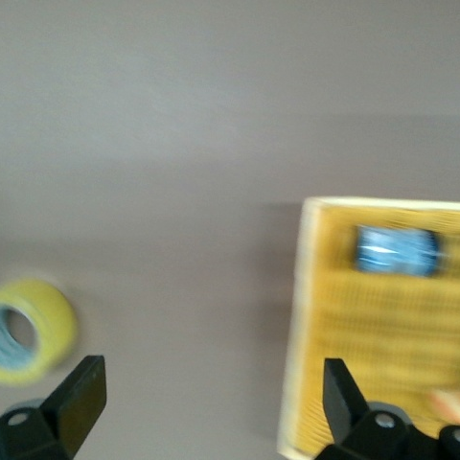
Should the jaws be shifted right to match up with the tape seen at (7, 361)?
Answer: No
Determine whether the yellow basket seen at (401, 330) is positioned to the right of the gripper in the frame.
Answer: Yes
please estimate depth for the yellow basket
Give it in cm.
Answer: About 41.3 cm
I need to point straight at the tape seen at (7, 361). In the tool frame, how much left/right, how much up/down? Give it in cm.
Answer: Left 26.4 cm; down 12.4 cm
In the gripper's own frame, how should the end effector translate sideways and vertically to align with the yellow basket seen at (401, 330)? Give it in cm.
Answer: Right 19.0 cm; down 7.9 cm
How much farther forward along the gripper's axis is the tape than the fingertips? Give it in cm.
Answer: About 25.7 cm
